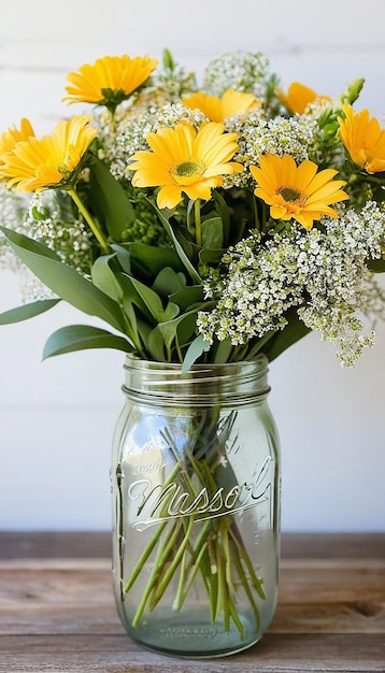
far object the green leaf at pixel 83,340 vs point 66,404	Point 66,404.
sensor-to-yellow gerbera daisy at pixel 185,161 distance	65.2 cm.
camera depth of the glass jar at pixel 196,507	71.9 cm.
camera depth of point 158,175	63.7 cm.
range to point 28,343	91.6 cm.
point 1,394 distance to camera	92.2 cm.
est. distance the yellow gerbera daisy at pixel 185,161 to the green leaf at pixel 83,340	13.6 cm.
